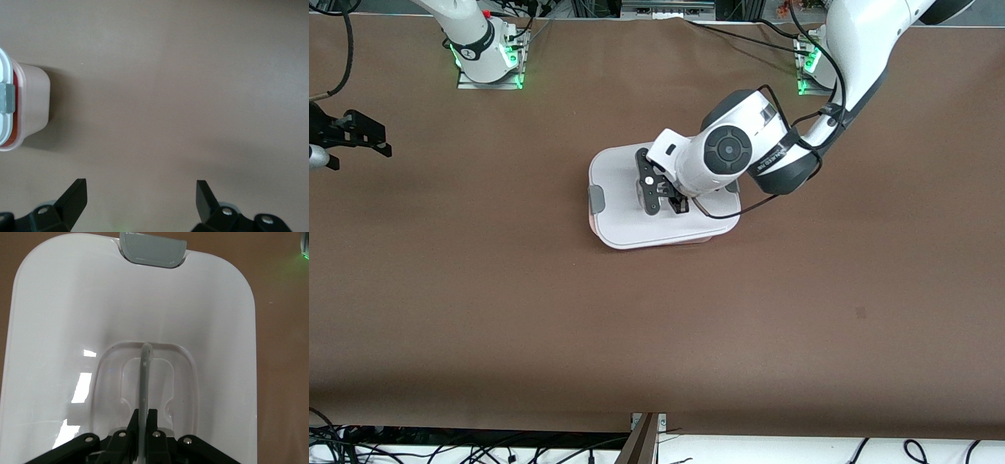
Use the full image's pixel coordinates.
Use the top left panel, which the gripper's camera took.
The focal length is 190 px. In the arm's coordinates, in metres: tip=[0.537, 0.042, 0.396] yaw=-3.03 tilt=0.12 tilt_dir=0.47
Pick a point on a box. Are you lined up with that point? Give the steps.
Box: pixel (31, 106)
Going straight down, the gripper lands at: (165, 116)
Gap right in the image ≈ -0.324 m
Gap up in the image ≈ 0.041 m
Image right, in the arm's axes = (cos(yaw), sin(yaw)) = (cos(-3.03), sin(-3.03)) = (-0.994, -0.111)
Image up, in the arm's axes = (-sin(yaw), cos(yaw)) = (0.111, -0.994)
Move = gap right * image right + gap up * image up = -0.324 * (-0.994, -0.111) + 0.041 * (0.111, -0.994) = (0.327, -0.005) m
New position = tip + move = (0.537, 0.042) + (0.327, -0.005) = (0.864, 0.037) m
Length of the move = sqrt(0.327^2 + (-0.005)^2) = 0.327 m
Lined up (within 0.02 m)? 0.327 >= 0.02, so no
